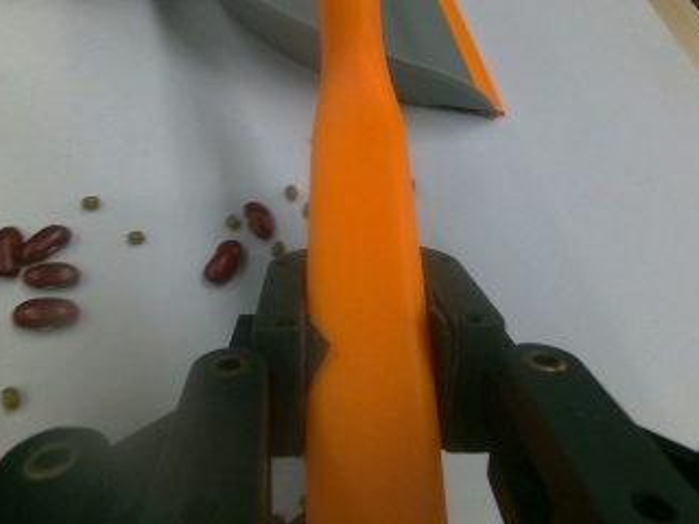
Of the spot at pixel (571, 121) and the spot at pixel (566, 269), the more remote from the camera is the spot at pixel (571, 121).
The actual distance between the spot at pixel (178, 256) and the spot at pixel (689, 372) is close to 7.4 in.
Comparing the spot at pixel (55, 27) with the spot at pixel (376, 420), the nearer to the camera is the spot at pixel (376, 420).
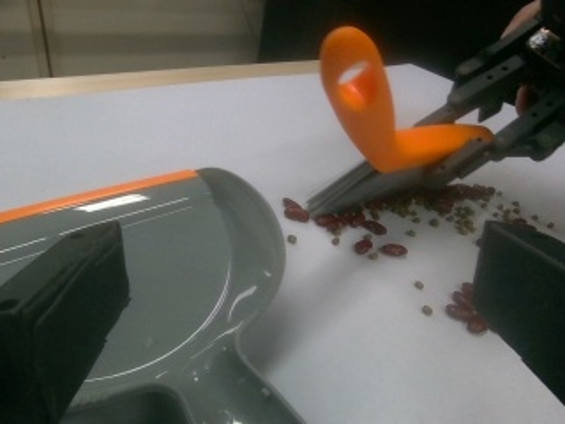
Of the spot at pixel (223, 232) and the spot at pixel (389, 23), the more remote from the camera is the spot at pixel (389, 23).
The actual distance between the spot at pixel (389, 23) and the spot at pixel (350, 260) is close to 45.3 in.
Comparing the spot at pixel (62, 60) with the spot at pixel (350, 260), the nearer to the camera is the spot at pixel (350, 260).
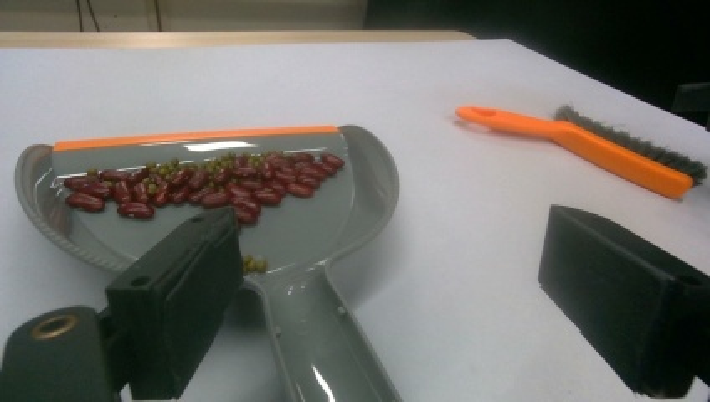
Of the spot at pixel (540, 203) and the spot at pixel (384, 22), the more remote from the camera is the spot at pixel (384, 22).
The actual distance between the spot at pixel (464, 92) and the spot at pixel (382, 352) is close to 12.9 in.
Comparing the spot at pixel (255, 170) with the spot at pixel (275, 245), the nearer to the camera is the spot at pixel (275, 245).
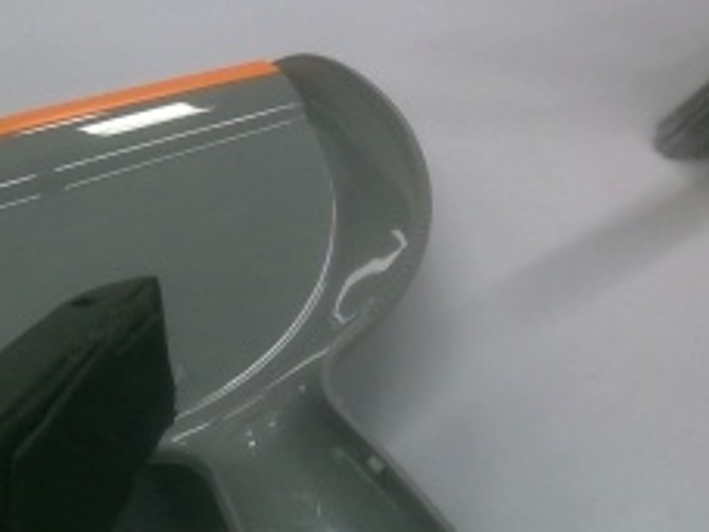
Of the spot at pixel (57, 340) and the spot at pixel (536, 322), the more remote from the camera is the spot at pixel (536, 322).
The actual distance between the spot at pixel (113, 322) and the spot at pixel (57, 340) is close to 0.3 in.
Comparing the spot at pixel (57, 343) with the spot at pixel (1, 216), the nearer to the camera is the spot at pixel (57, 343).
